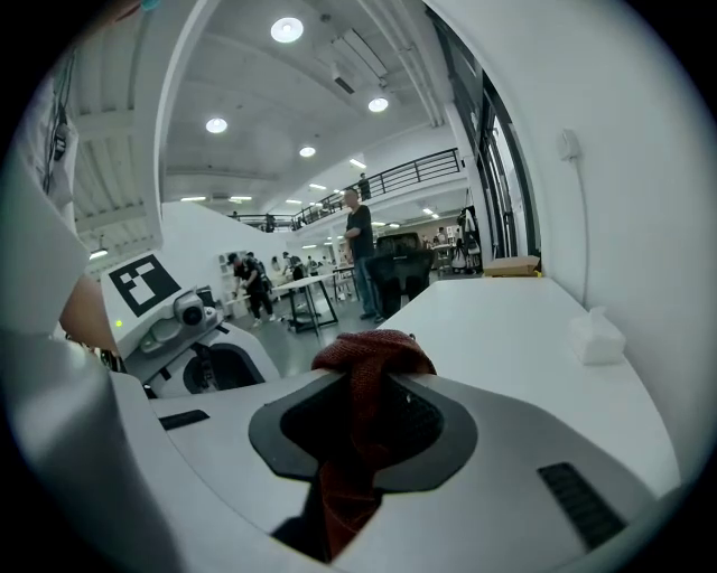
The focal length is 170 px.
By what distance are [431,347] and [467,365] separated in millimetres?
98

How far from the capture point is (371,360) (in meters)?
0.10

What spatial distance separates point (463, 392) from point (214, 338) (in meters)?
0.20

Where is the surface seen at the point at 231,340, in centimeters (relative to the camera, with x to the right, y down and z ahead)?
(-12.9, 5.3, 13.3)

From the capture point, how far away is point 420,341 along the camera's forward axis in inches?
15.71

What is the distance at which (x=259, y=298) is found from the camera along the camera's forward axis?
3.46m

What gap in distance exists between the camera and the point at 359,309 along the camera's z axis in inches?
127.20

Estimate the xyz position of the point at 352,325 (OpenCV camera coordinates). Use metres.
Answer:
(-0.209, 0.614, 2.565)

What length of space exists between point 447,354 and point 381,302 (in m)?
1.21

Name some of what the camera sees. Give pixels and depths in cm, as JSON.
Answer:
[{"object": "cloth", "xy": [364, 359], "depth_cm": 9.6}]

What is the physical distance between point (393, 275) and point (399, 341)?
128.7cm

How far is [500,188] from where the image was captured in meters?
2.03

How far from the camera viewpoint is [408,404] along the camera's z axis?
7.4cm

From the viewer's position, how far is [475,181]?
3364 mm

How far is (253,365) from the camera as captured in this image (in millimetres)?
126

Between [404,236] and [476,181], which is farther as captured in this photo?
[476,181]

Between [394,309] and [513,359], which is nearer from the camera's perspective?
[513,359]

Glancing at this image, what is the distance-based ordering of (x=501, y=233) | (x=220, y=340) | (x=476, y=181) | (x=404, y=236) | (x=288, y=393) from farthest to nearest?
(x=476, y=181) → (x=501, y=233) → (x=404, y=236) → (x=220, y=340) → (x=288, y=393)
